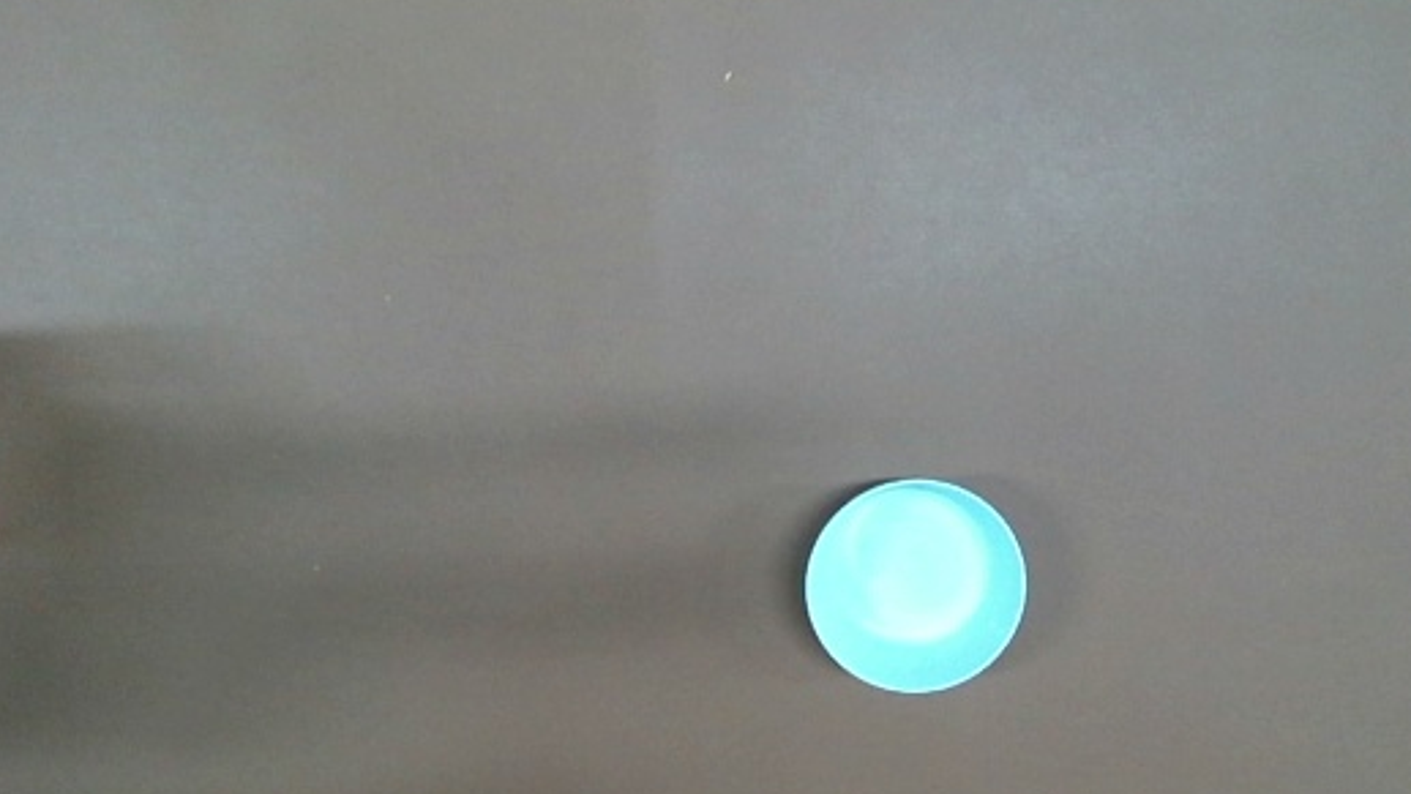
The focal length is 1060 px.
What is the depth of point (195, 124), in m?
0.579
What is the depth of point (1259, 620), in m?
0.613
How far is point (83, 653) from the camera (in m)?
0.630
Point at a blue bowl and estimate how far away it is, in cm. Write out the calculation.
Location: (915, 587)
Edges: (806, 586), (1024, 586)
Span in pixels = 1024 − 806 = 218 px
Actual span ≈ 12.2 cm
Depth = focal length × actual span ÷ span in pixels = 1060 × 12.2 ÷ 218 = 59.3 cm
